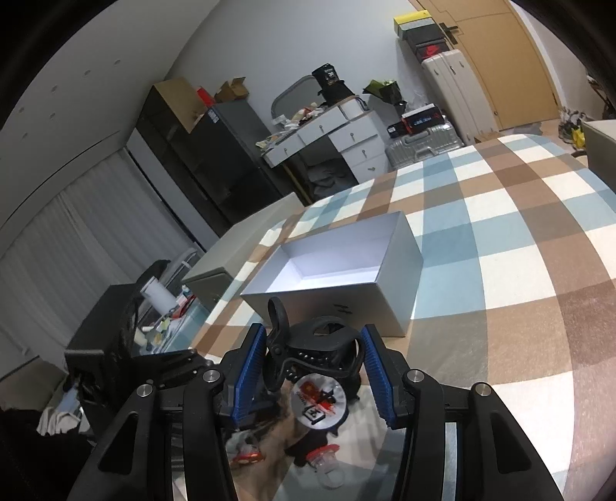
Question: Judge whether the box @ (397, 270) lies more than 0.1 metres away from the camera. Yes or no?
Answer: Yes

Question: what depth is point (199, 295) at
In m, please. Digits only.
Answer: 0.817

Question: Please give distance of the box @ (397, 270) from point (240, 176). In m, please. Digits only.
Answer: 2.239

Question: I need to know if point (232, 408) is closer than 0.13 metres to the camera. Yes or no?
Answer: Yes

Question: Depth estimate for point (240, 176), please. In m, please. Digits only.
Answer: 2.082

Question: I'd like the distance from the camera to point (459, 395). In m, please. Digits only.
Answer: 0.063

